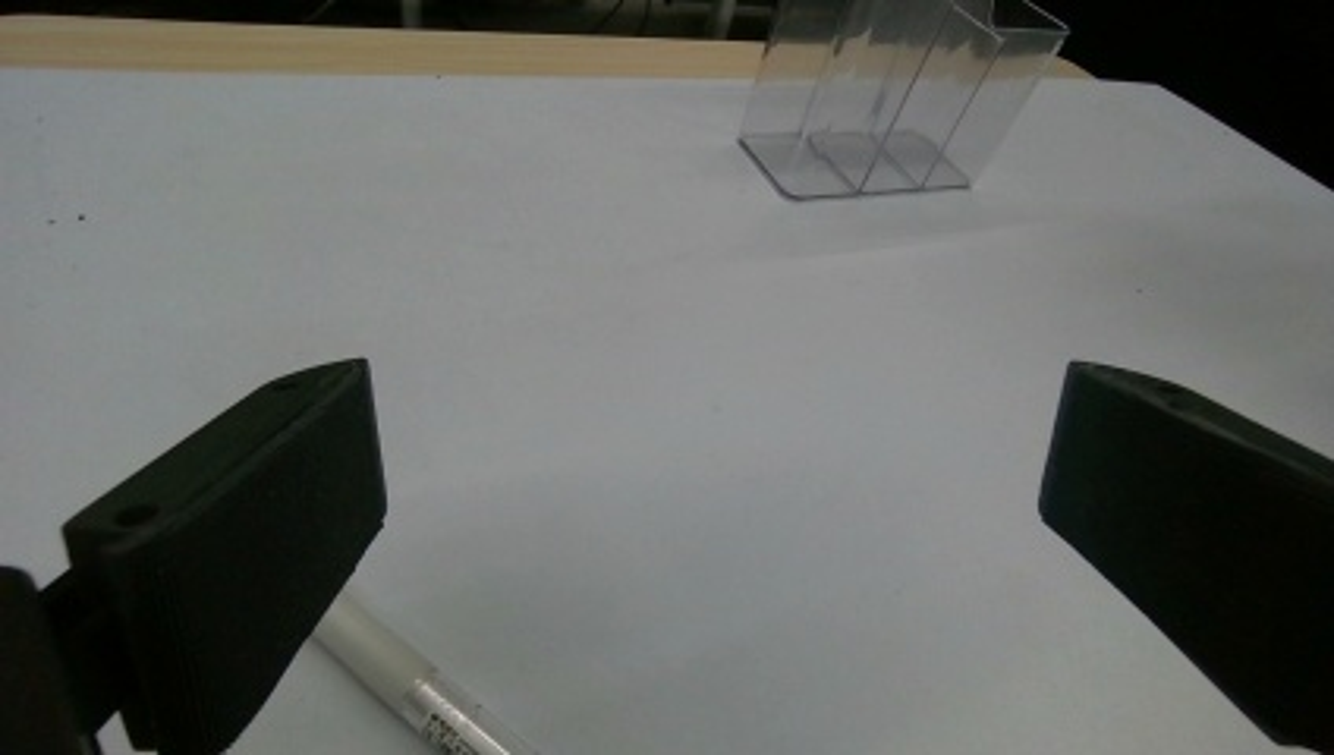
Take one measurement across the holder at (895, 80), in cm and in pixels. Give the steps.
True size ~ 13.9 cm
Edges: (750, 99), (1027, 99)
Size in the image = 1027 - 750 = 277 px
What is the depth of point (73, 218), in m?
0.230
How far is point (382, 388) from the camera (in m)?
0.212
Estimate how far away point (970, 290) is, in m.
0.312
